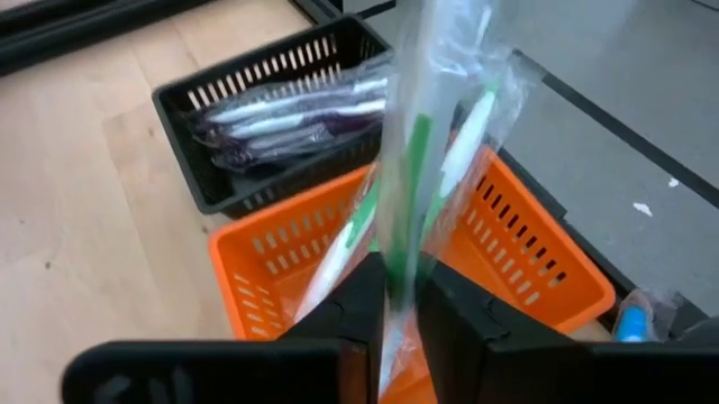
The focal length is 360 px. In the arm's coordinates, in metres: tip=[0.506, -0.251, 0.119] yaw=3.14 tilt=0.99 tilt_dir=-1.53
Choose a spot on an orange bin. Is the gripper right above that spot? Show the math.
Orange bin: at (539, 264)
Going straight down, the gripper lands at: (396, 265)
Gap right in the picture: about 0.075 m
Gap up in the picture: about 0.033 m
Picture right, in the arm's axes = (cos(yaw), sin(yaw)) = (cos(3.14), sin(3.14)) = (-1.000, 0.002)
Picture up, in the arm's axes = (-sin(yaw), cos(yaw)) = (-0.002, -1.000)
Move = gap right * picture right + gap up * picture up = 0.075 * (-1.000, 0.002) + 0.033 * (-0.002, -1.000) = (-0.075, -0.033) m
Goal = tip + move = (0.506, -0.251) + (-0.075, -0.033) = (0.431, -0.284) m
Distance to move = sqrt((-0.075)^2 + (-0.033)^2) = 0.082 m
Lined up (within 0.02 m)? 0.082 >= 0.02, so no
